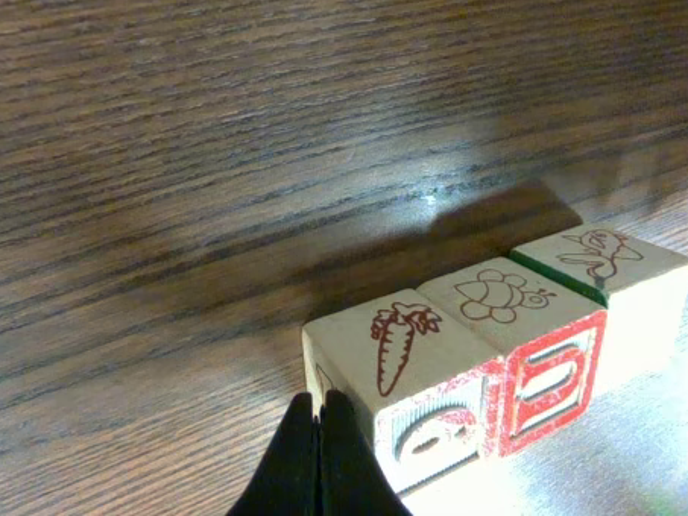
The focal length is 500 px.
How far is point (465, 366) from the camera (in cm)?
9.4
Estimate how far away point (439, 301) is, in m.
0.115
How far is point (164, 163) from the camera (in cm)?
8.6
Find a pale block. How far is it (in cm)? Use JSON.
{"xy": [634, 275], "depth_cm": 11.5}
